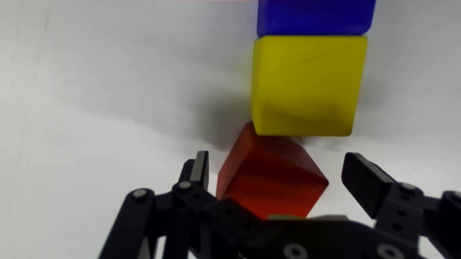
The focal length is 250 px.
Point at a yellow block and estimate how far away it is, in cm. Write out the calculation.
Location: (308, 67)
Endpoints: (308, 135), (309, 36)
Apparent size = √((309 − 308)² + (135 − 36)²) = 99 px
Actual size ≈ 4.9 cm
Distance from the camera = focal length × actual size ÷ apparent size = 250 × 4.9 ÷ 99 = 12.4 cm
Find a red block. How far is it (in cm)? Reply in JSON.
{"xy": [271, 177], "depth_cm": 13.8}
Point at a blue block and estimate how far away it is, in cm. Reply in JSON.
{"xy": [289, 17], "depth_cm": 11.3}
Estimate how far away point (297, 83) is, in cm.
12.1
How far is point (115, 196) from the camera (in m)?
0.199
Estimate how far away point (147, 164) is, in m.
0.190
